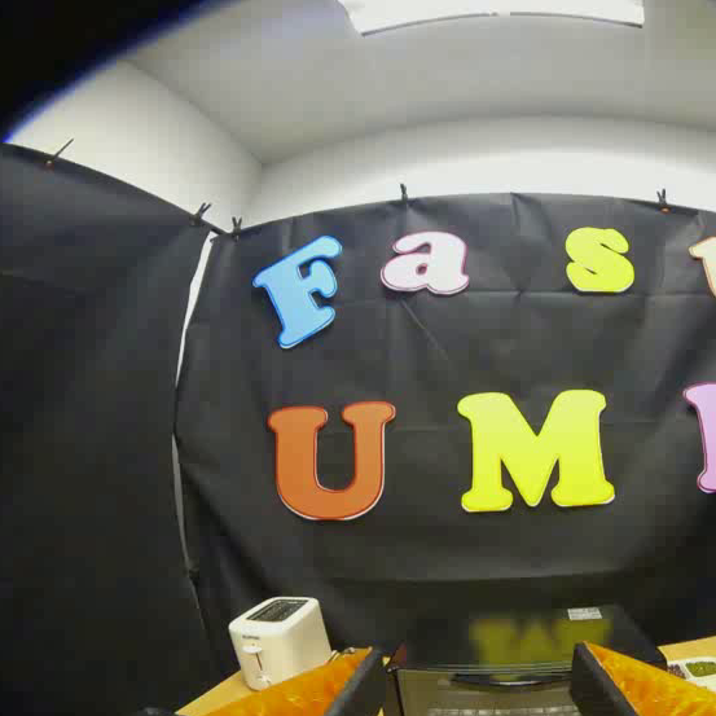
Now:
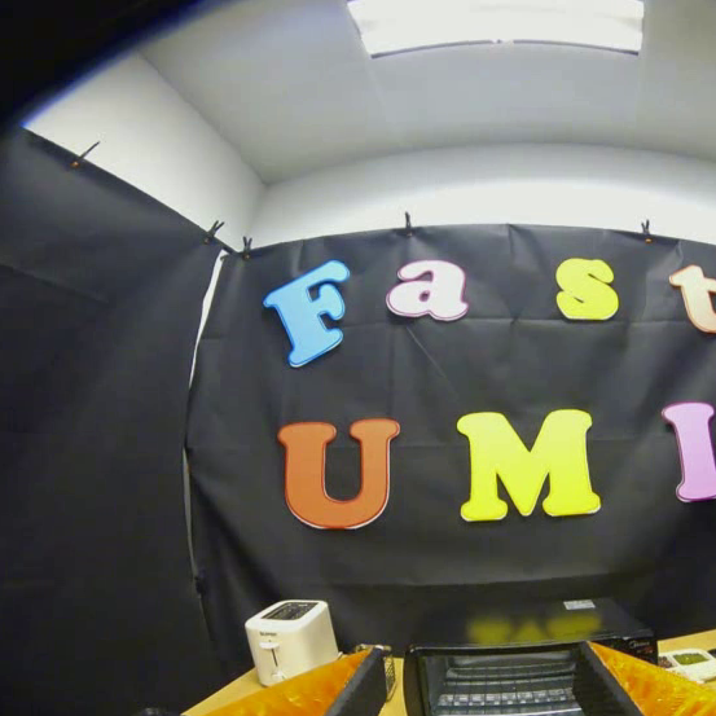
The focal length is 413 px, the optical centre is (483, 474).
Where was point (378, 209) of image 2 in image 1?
[376, 184]
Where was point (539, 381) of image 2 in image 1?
[547, 359]
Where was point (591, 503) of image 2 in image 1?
[604, 492]
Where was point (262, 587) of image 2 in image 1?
[255, 581]
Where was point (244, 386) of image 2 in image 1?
[233, 371]
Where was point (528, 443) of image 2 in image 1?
[536, 426]
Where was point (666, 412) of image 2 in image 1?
[687, 393]
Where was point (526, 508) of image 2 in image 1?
[533, 497]
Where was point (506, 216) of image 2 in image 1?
[510, 186]
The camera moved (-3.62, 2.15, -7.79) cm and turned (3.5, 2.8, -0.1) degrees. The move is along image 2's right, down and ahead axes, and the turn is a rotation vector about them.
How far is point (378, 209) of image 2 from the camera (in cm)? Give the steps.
Same point in image 1: (376, 184)
Lens distortion: too large to triangulate
Depth ≈ 108.9 cm
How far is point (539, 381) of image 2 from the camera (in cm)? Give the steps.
Same point in image 1: (547, 359)
Lens distortion: too large to triangulate
Depth ≈ 96.9 cm
